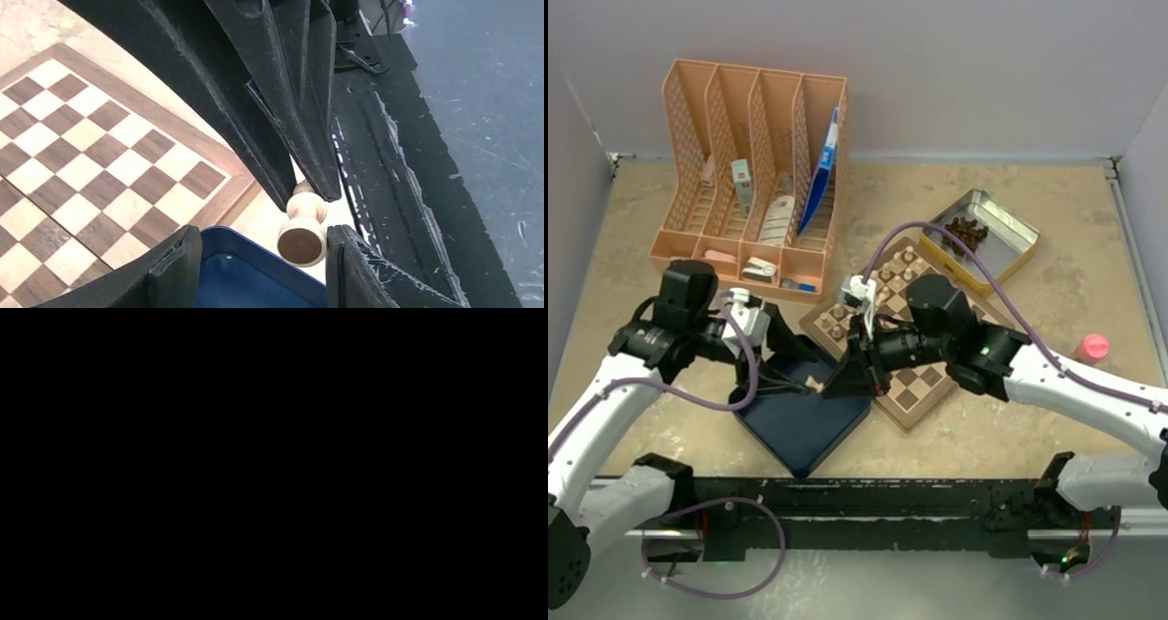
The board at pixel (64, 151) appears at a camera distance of 39.4 cm.
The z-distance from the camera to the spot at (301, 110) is 14.8 cm.
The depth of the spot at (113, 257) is 33.5 cm.
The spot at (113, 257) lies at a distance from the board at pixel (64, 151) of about 12.1 cm.
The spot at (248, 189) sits 37.8 cm from the camera.
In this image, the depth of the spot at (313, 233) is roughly 13.3 cm.
